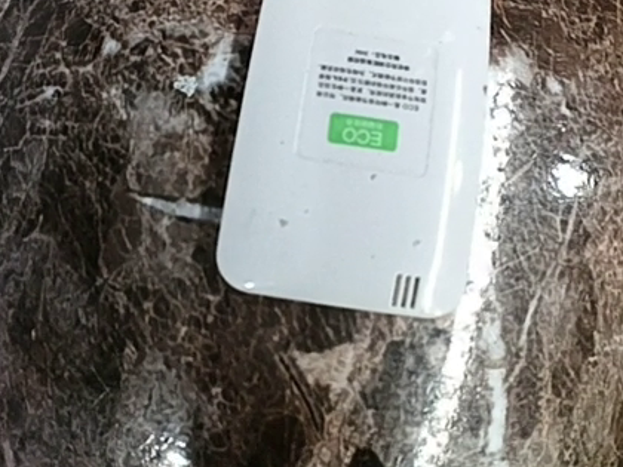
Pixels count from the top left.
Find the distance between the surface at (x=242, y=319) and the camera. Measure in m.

0.122 m

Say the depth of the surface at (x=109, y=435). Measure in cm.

11.9 cm

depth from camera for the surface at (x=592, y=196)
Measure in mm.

126 mm

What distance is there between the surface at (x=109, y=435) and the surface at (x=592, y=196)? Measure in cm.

14.5 cm

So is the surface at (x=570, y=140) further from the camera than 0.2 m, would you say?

no

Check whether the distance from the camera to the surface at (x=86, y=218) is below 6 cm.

no

